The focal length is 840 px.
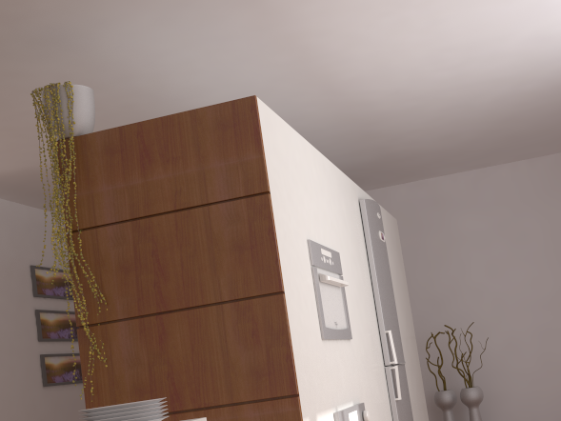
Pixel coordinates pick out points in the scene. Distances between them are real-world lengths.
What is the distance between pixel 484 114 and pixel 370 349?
2.16 m

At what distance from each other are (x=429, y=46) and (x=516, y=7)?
1.74 ft

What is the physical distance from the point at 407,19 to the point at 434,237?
394cm

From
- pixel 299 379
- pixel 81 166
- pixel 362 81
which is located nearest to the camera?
pixel 299 379

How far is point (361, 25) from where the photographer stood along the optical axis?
416cm

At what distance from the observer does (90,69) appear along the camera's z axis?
4247 millimetres

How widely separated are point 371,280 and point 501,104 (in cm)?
163

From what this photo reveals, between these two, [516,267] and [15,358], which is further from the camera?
[516,267]

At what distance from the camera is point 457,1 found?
4036mm

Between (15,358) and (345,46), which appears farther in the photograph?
(15,358)

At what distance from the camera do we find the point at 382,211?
20.4 ft

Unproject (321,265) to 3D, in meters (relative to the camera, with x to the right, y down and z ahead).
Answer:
(0.19, 0.26, 3.93)

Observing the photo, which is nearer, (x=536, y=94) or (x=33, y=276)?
(x=536, y=94)

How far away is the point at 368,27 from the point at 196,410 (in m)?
2.05

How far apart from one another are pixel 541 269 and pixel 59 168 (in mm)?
5169

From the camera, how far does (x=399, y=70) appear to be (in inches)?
192

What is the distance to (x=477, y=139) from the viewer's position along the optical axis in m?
6.71

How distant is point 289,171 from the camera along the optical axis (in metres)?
3.72

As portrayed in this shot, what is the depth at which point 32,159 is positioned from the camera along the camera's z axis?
560cm

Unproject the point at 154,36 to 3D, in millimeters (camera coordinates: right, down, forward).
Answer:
(-576, -795, 3975)

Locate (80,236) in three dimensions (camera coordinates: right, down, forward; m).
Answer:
(-0.83, 0.11, 3.55)

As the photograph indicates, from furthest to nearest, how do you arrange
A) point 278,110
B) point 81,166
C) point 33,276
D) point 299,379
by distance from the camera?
point 33,276
point 278,110
point 81,166
point 299,379

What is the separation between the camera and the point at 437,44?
4.55 m
